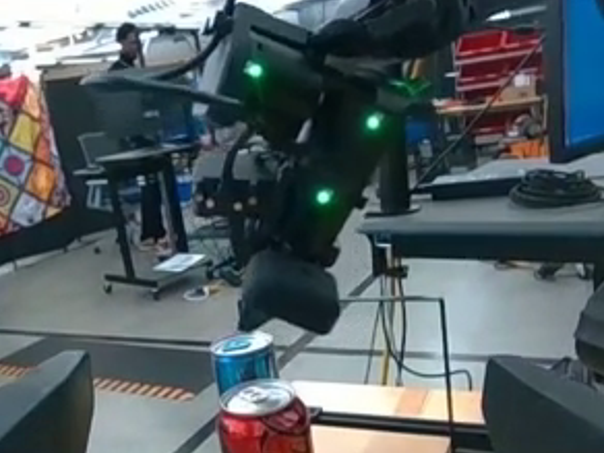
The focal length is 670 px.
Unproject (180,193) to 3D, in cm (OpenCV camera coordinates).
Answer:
(-94.7, -25.3, 514.0)

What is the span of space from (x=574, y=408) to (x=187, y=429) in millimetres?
2652

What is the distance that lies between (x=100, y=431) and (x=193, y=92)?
253.4cm

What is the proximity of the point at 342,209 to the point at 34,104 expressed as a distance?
5579mm

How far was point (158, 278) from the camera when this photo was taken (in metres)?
4.61

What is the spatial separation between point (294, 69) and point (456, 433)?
1.391 feet

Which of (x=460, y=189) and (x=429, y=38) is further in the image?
(x=460, y=189)

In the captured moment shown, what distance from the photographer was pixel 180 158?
4797 millimetres

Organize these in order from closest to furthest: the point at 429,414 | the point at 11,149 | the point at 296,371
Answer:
the point at 429,414, the point at 296,371, the point at 11,149

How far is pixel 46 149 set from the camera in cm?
555.7

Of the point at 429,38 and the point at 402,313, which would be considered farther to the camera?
the point at 402,313

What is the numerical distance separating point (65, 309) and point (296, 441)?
14.097 feet

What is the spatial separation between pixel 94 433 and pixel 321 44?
100.50 inches

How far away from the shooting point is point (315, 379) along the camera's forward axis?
2944 mm

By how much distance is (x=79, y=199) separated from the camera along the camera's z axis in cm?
583.5

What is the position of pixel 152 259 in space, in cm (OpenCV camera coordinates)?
(-117.2, 25.7, 510.2)

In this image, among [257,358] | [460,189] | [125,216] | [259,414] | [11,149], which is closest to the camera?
[259,414]

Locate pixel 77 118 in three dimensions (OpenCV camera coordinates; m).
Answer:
(-1.911, -0.912, 5.564)

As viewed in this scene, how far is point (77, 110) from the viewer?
5.54m

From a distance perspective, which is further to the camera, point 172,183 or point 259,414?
point 172,183

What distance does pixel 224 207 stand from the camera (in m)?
0.45

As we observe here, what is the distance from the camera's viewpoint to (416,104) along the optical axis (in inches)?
17.54

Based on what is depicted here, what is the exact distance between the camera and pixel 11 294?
4.96 metres
